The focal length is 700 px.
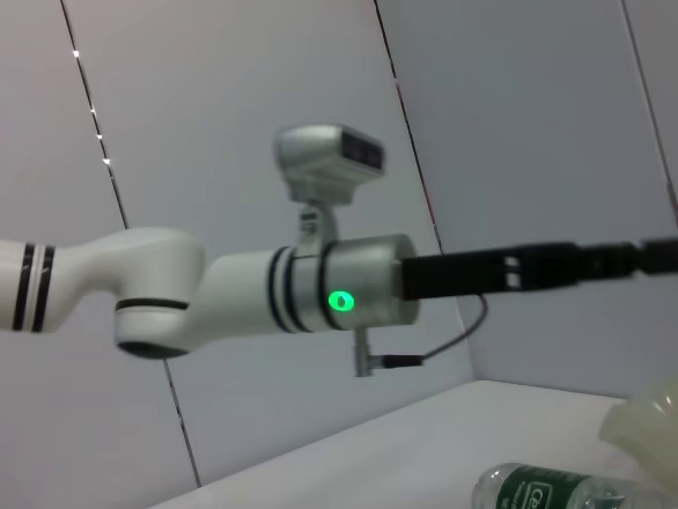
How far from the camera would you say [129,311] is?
476 mm

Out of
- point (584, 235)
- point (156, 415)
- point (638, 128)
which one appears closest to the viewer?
point (638, 128)

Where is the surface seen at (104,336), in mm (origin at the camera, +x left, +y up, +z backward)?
(276, -96, -836)

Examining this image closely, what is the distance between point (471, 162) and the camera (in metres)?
0.874

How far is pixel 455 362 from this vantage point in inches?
38.91

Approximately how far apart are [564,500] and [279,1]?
2.412 feet

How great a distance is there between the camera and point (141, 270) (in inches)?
18.86

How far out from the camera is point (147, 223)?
0.855m

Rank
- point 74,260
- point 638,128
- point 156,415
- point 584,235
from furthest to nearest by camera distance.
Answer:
point 156,415, point 584,235, point 638,128, point 74,260

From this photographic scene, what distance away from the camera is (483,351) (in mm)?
958

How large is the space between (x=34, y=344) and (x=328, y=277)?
1.665ft

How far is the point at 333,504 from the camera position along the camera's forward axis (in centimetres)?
66.5

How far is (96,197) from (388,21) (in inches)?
17.72

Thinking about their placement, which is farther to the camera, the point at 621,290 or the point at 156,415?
the point at 156,415

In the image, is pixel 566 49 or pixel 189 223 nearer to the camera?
pixel 566 49

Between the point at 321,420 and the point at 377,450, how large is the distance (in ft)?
0.470

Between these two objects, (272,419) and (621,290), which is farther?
(272,419)

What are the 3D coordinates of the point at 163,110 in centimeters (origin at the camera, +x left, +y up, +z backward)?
(21.5, 17.7, -87.1)

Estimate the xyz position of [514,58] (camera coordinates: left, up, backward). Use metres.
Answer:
(-0.189, 0.212, -0.760)

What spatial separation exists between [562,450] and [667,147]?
0.288 m

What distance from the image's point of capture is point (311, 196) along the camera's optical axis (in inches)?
17.99

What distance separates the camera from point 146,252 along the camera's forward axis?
482mm

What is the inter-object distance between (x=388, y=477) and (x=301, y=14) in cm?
60.0
